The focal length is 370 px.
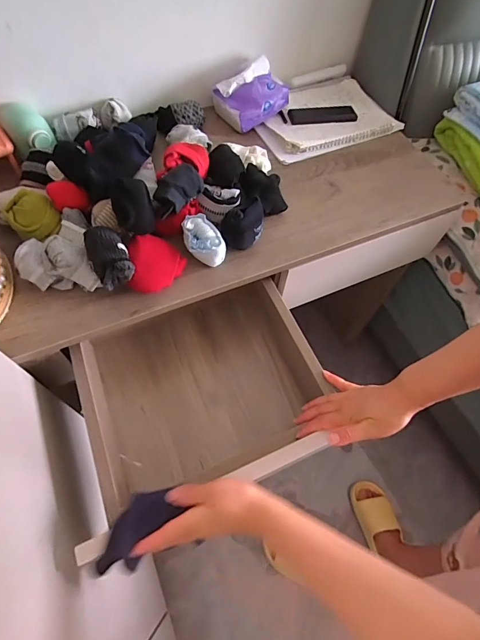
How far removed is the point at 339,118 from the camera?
691 mm

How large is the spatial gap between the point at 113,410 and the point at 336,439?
339 mm

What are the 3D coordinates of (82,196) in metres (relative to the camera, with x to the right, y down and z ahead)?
(-0.227, -0.178, 0.518)

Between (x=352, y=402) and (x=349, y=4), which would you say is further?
(x=349, y=4)

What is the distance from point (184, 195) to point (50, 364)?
352 mm

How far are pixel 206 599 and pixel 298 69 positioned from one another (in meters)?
1.450

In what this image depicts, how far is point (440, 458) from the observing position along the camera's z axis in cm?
107.9

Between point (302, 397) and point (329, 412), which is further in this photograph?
point (302, 397)

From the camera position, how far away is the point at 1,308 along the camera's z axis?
479 mm

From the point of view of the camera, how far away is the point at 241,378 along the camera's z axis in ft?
2.076

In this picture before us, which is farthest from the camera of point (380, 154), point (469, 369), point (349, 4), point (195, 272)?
point (349, 4)

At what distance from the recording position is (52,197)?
514mm

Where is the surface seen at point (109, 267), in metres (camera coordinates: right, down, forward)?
(-0.169, -0.069, 0.471)

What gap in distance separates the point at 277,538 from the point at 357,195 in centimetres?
52.1

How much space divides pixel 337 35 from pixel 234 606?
1479 mm

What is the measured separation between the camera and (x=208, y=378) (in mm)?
630

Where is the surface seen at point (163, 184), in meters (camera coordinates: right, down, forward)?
(-0.106, -0.188, 0.494)

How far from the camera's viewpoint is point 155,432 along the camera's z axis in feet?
1.899

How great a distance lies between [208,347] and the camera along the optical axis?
0.650 metres

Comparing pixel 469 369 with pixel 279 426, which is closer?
pixel 469 369

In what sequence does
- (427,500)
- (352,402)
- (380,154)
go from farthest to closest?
(427,500) > (380,154) > (352,402)

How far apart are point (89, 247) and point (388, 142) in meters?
0.596

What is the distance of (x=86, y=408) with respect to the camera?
504 millimetres
